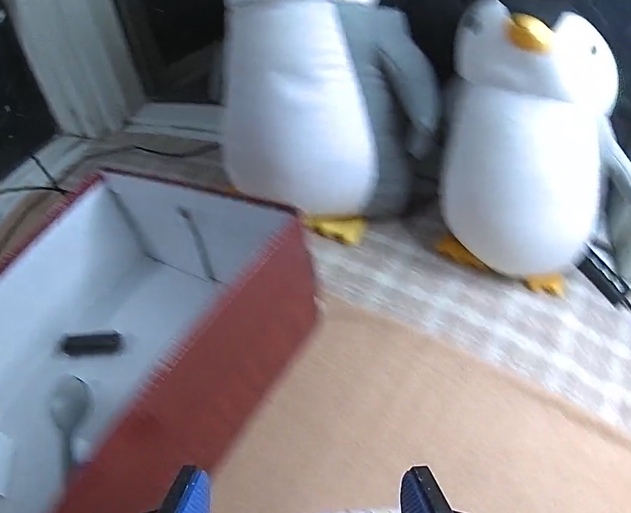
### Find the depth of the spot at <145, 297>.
33.8 cm, roughly.

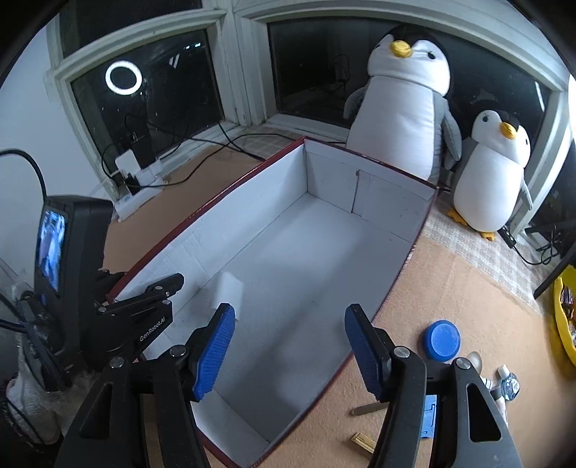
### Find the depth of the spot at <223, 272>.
27.6 cm, roughly.

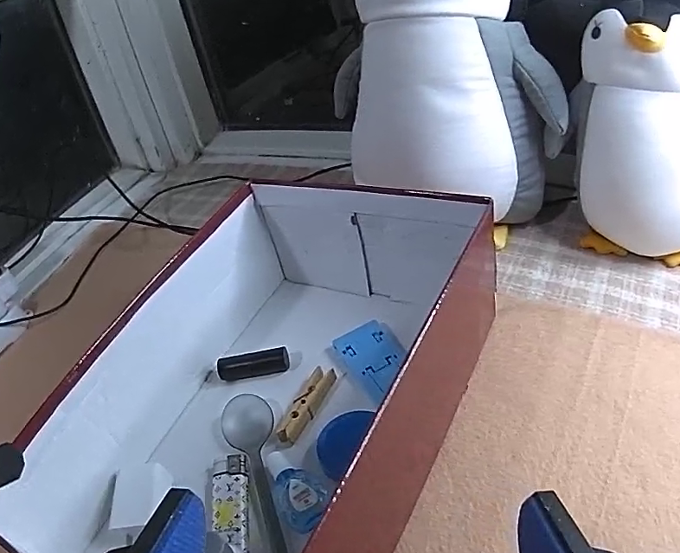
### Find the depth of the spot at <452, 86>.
38.7 cm, roughly.

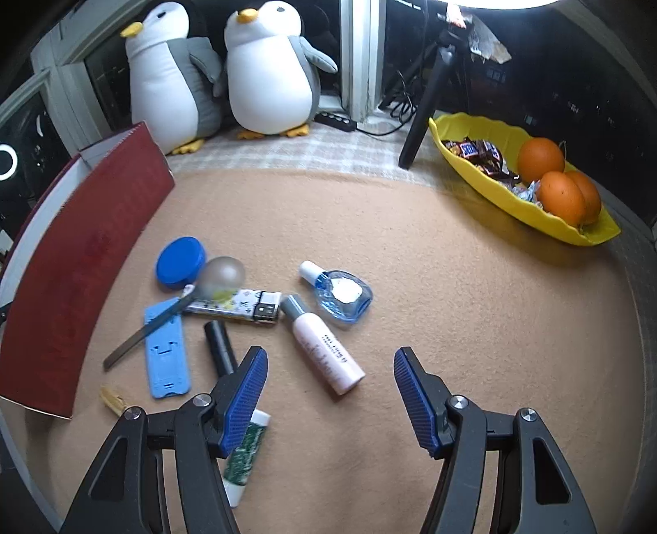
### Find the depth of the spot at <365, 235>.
21.0 cm, roughly.

